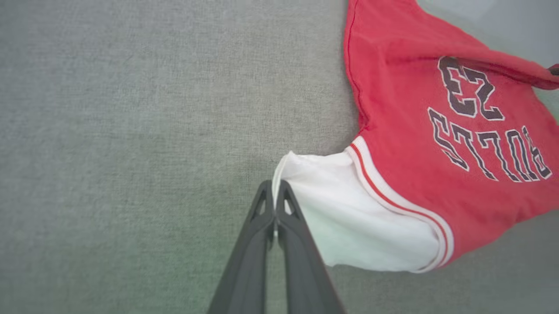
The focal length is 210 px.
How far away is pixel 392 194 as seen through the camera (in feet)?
0.519

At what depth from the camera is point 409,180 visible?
0.172m

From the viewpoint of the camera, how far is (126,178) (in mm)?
135

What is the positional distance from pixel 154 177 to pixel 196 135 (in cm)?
3.8

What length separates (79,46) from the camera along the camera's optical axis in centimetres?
15.9

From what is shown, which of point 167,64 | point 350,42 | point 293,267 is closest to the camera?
point 293,267

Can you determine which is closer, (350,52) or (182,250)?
(182,250)

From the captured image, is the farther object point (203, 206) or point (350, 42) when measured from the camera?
point (350, 42)

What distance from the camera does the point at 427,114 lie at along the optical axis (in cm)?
21.4

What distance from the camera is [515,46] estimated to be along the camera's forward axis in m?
0.322

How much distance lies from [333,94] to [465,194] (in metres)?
0.148

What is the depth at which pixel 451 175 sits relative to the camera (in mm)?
189

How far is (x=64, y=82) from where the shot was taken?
147mm

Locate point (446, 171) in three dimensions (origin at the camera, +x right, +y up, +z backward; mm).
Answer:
(149, -19, -188)

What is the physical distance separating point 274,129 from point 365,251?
107mm

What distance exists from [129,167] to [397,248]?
18.6 cm

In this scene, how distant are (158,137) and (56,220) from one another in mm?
76

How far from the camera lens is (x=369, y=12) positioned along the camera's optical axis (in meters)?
0.238

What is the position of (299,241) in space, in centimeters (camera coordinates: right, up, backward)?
(0.6, -2.8, -6.6)

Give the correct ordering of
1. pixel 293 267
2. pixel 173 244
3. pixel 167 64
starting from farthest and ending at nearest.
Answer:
pixel 167 64 → pixel 173 244 → pixel 293 267

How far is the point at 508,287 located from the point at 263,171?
25.1 centimetres

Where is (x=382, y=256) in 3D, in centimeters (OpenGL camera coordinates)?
(7.1, -7.4, -14.7)

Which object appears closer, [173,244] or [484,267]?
[173,244]
